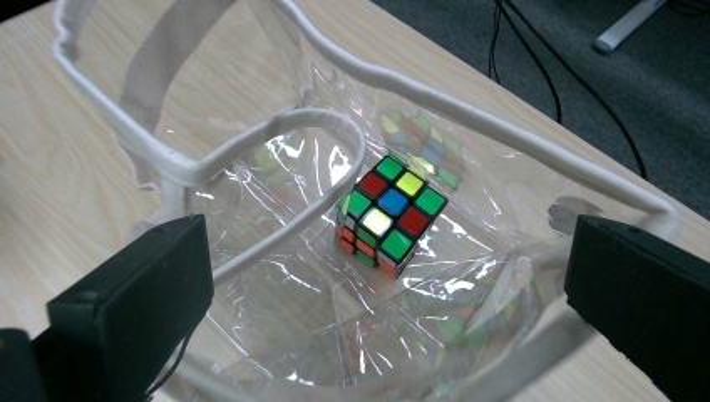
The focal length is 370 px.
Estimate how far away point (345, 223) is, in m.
0.25
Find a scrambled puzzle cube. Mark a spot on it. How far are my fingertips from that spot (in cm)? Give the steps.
Where the fingertips would meet: pixel (383, 222), depth ~ 11.2 cm
Scrambled puzzle cube: pixel (387, 211), depth ~ 23.7 cm
Ahead = object depth - fingertip depth = 23.7 - 11.2 = 12.5 cm
Right of the fingertips ~ 1.3 cm
Down from the fingertips ~ 0.1 cm
Distance = sqrt(ahead**2 + right**2 + down**2) = sqrt(12.5**2 + 1.3**2 + 0.1**2) = 12.6 cm
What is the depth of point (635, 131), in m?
1.20
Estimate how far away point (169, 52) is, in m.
0.20
